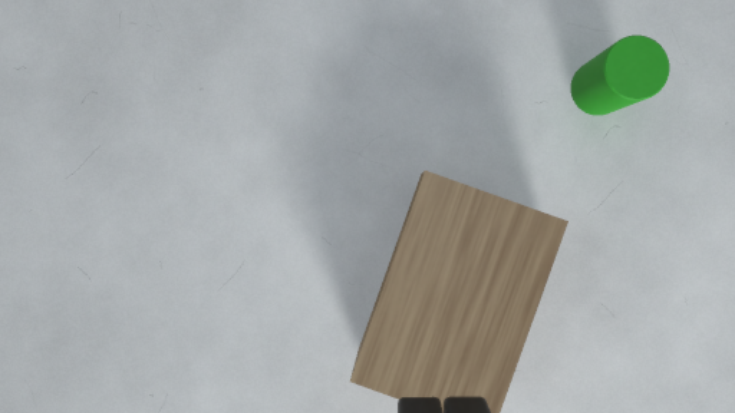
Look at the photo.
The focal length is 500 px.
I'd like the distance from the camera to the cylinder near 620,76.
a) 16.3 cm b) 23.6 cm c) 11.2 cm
a) 16.3 cm
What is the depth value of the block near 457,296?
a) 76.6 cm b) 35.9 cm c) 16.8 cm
c) 16.8 cm
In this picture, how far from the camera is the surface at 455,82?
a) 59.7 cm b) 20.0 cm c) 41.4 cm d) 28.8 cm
b) 20.0 cm
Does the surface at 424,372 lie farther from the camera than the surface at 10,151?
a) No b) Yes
a) No
